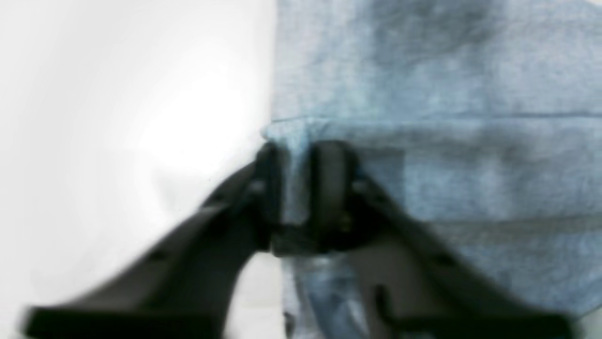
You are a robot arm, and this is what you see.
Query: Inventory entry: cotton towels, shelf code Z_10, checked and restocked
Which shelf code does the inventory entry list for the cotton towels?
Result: Z_10
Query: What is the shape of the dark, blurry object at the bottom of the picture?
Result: Roughly triangular, wider at the bottom
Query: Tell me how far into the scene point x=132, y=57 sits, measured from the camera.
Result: 10.9 centimeters
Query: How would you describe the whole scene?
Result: Blue-grey fabric with visible folds covers the right side of the view, while a plain pale surface fills the left. A dark, out-of-focus gripper reaches in from the bottom and meets the fabric near its left edge.
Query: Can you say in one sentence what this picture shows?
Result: A blurry dark gripper is at a piece of folded blue-grey fabric lying on a pale surface.
